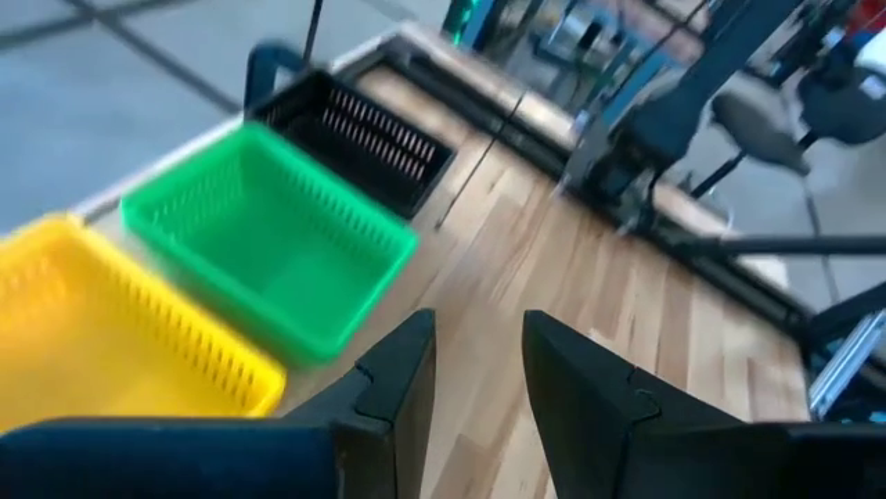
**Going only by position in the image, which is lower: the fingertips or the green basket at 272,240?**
the fingertips

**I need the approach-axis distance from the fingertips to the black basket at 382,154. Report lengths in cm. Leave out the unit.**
36.5

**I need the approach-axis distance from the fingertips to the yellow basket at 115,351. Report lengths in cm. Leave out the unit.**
14.7

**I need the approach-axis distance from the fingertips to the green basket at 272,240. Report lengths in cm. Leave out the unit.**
24.9

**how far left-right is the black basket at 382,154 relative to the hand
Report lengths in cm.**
7.6 left

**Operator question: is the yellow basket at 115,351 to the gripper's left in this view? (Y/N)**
Y

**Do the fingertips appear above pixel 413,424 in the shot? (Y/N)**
Y

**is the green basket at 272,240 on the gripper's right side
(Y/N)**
N

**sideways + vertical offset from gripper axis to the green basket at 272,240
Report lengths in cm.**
15.3 left, 5.8 down

